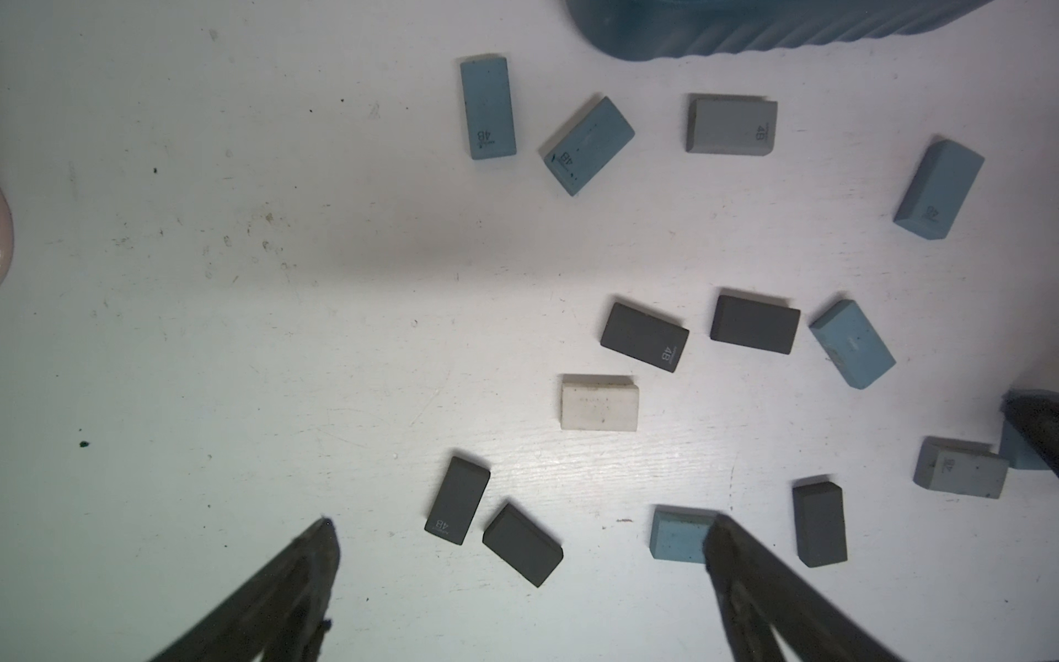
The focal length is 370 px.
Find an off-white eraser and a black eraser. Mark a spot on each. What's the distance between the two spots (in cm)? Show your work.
Off-white eraser: at (597, 405), depth ≈ 21.3 cm
Black eraser: at (513, 536), depth ≈ 22.2 cm
Gap across the image ≈ 8.9 cm
Depth gap = 22.2 − 21.3 = 0.9 cm
Total distance = √(gap across the image² + depth gap²) = √(8.9² + 0.9²) = 8.9 cm
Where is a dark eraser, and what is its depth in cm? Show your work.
Position in the image: (637, 334)
Edges: (607, 323), (681, 351)
Size in the image = √((681 − 607)² + (351 − 323)²) = 79 px
Real size ≈ 4.5 cm
Distance from the camera = focal length × real size / size in the image = 370 × 4.5 / 79 = 21.1 cm
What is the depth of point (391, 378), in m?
0.22
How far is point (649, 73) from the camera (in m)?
0.20
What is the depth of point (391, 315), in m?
0.22
